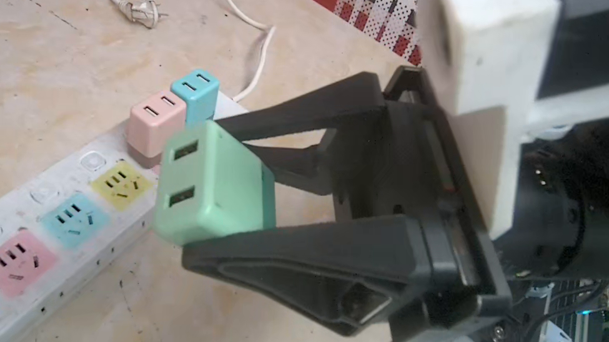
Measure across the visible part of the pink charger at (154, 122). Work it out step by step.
Actual span ≈ 5.2 cm
Opposite edges: (134, 151), (174, 94)
Span in the image = √((174 - 134)² + (151 - 94)²) = 70 px
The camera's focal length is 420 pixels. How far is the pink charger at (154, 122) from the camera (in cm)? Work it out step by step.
Distance = focal length × actual span / span in the image = 420 × 5.2 / 70 = 31.2 cm
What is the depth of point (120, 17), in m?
0.512
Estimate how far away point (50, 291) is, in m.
0.262
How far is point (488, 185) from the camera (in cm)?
13.5
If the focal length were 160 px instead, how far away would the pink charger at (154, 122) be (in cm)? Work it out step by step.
Distance = focal length × actual span / span in the image = 160 × 5.2 / 70 = 11.9 cm
